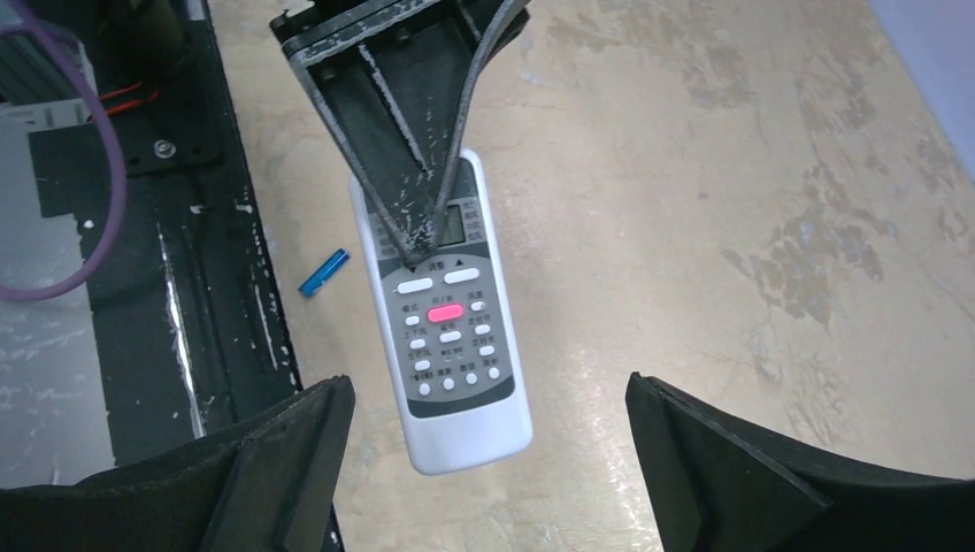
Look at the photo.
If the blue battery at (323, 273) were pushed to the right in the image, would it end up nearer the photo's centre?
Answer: yes
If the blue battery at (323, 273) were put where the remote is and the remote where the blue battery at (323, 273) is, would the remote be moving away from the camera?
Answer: yes
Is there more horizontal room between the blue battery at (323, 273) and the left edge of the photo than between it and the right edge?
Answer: no
